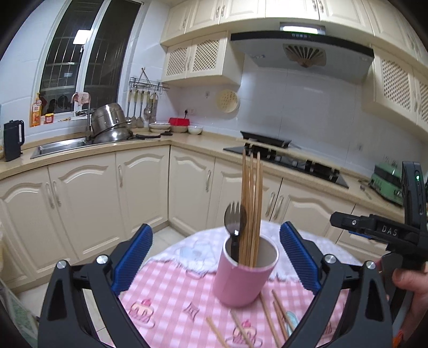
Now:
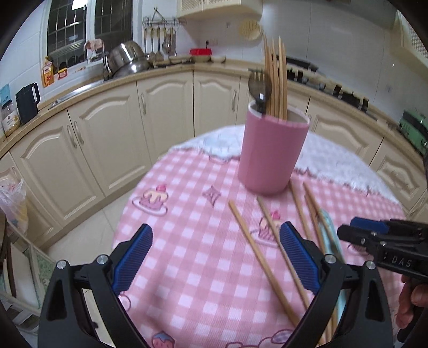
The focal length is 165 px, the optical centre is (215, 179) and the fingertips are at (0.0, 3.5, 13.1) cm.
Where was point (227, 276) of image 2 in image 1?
out of view
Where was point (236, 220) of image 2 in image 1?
[214, 332]
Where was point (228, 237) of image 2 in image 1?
[208, 344]
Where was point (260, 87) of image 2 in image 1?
[234, 223]
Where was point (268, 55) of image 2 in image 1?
[245, 175]
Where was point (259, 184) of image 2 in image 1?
[232, 302]
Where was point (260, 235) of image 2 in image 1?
[233, 341]
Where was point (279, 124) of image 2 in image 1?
[250, 271]
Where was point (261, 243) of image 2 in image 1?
[235, 347]
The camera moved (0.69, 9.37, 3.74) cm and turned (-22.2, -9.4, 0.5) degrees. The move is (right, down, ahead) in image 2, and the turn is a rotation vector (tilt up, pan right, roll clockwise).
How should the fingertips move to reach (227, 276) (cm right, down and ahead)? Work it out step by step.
Match in image 1: out of view, so can't triangulate
Estimated depth ≈ 14.2 cm
Right of the camera ≈ 1.2 cm
Down from the camera ≈ 9.6 cm
From the fingertips = (right, down, depth) - fingertips = (1.2, 9.6, 14.2) - (0.0, 3.5, 13.1) = (1.2, 6.1, 1.1) cm
Between the fingers? no
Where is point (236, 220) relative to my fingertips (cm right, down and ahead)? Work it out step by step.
Match in image 1: (214, 332)
Lens distortion: too large to triangulate
Estimated depth ≈ 19.2 cm
Right of the camera = (x - centre x) * depth / focal length = (236 - 215) * 19.2 / 165 = 2.4 cm
Down from the camera = (y - centre y) * depth / focal length = (220 - 179) * 19.2 / 165 = 4.8 cm
From the fingertips = (right, down, depth) - fingertips = (2.4, 4.8, 19.2) - (0.0, 3.5, 13.1) = (2.4, 1.3, 6.1) cm
Between the fingers? no
